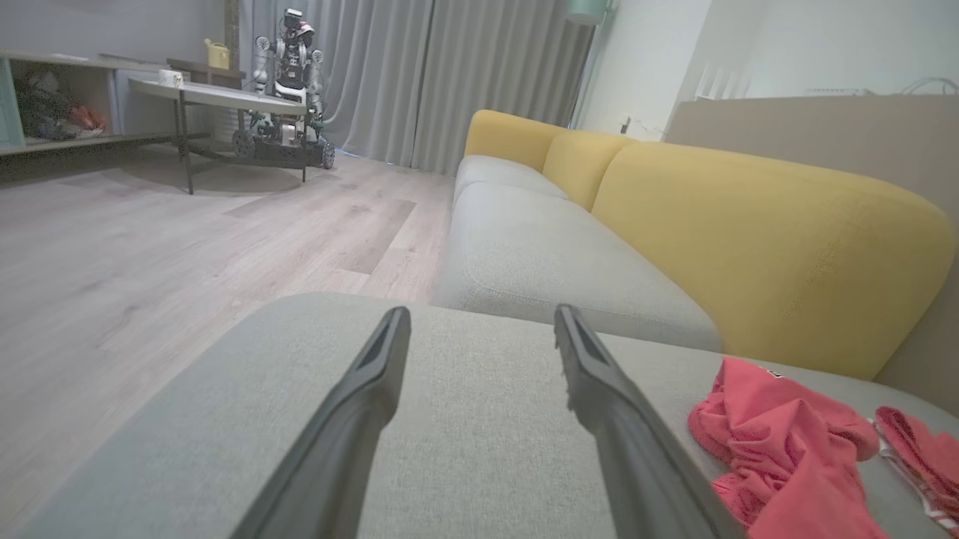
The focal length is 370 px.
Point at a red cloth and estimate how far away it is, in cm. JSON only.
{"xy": [790, 439], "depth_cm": 25.5}
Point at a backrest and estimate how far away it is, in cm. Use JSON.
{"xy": [804, 249], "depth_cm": 64.1}
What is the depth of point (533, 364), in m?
0.397
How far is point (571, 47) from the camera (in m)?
3.276
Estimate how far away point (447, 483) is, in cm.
24.9
